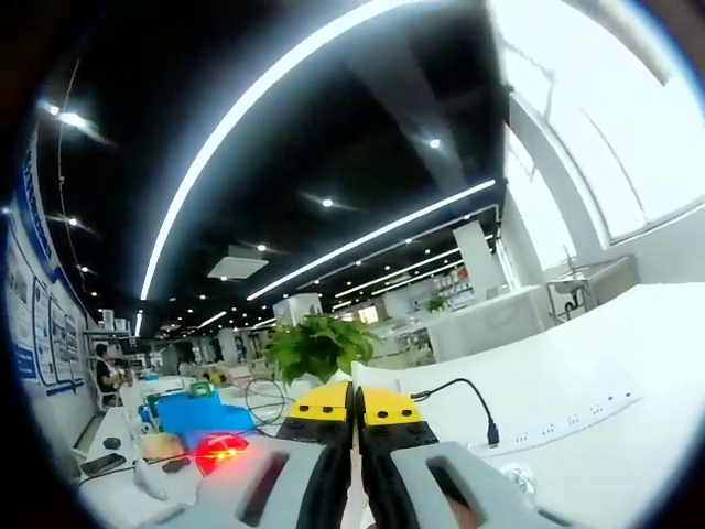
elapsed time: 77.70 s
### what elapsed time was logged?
The logged elapsed time is 77.70 s.

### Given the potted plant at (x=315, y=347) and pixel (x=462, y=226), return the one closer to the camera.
Closer: the potted plant at (x=315, y=347)

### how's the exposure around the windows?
The windows on the right are blown out to white.

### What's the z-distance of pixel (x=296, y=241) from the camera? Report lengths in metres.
Roughly 3.96m.

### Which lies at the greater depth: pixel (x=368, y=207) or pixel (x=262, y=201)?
Pixel (x=368, y=207).

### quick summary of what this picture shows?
A fisheye view from a gripper over a white table in an open office or lab, with a power strip, a leafy plant, assorted items on the left and a dark ceiling with strip lights.

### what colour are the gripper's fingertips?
The fingertips are yellow on top with black below.

